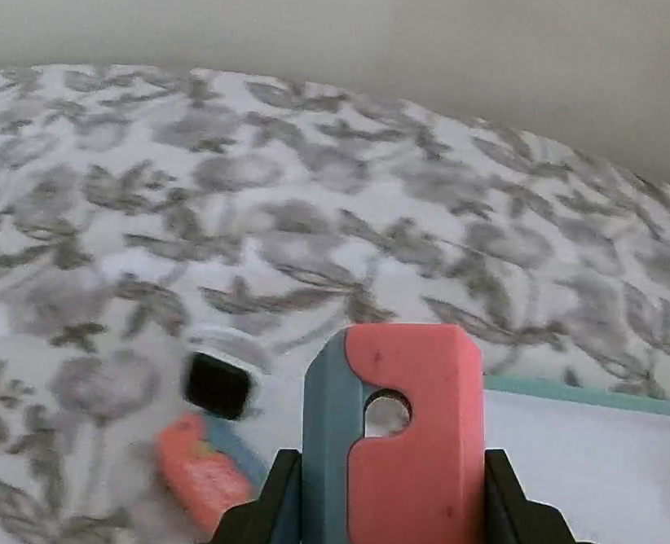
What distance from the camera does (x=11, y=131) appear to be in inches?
15.77

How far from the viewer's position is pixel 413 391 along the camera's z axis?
10.7 cm

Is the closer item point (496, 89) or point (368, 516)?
point (368, 516)

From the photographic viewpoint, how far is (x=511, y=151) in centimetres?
42.9

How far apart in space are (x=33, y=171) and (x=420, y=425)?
0.403 metres

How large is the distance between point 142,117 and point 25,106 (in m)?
0.151

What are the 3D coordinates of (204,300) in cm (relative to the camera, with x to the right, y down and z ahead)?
(-8.1, 1.7, 30.5)

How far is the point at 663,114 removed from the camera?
1.433 feet

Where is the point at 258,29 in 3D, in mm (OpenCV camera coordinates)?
(-81, -245, 461)

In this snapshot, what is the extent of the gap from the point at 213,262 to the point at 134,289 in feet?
0.179

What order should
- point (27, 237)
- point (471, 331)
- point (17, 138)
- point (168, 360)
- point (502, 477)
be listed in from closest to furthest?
point (502, 477), point (168, 360), point (471, 331), point (27, 237), point (17, 138)

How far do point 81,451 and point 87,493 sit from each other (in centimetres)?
2.4

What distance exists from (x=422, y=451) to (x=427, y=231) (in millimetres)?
267

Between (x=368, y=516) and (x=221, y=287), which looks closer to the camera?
(x=368, y=516)

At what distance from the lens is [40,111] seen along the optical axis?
0.420 meters

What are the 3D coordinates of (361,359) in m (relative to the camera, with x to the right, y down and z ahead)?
(0.006, 0.020, 0.111)

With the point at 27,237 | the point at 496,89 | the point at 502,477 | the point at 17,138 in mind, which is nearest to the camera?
the point at 502,477

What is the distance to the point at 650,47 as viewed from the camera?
0.391 metres

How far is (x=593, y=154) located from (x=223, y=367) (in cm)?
46.0

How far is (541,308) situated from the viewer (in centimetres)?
31.8

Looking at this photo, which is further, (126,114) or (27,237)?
(126,114)

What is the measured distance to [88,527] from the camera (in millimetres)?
215

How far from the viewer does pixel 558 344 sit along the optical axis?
0.304m
